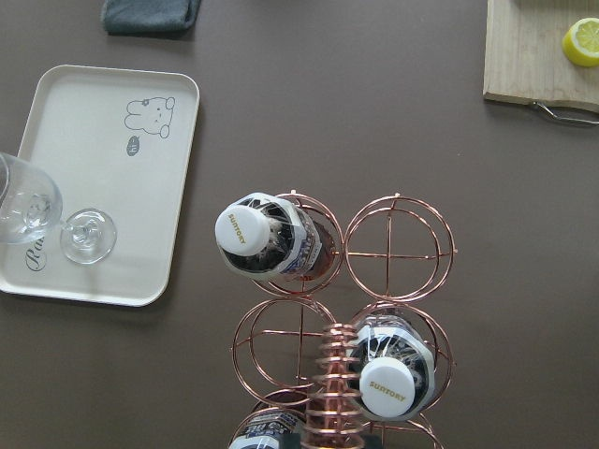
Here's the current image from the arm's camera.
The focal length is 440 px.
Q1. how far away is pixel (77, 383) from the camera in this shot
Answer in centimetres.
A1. 50.2 centimetres.

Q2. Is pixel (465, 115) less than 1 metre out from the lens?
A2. Yes.

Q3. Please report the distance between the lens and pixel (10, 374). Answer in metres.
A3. 0.505 metres from the camera.

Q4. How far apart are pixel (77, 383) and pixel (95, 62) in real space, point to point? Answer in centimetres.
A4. Around 42.3 centimetres, point to point.

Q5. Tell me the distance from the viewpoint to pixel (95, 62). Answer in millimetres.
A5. Maybe 601 millimetres.

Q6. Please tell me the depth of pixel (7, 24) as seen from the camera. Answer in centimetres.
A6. Roughly 61.9 centimetres.

